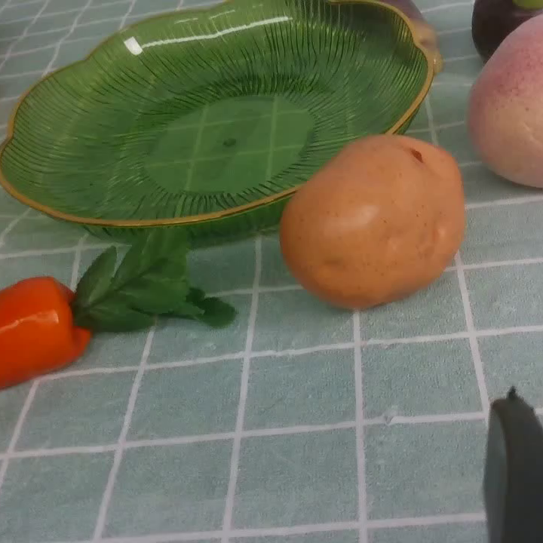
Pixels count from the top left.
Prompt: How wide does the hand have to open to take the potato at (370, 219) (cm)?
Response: 8.6 centimeters

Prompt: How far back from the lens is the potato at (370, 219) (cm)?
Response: 26.1 centimeters

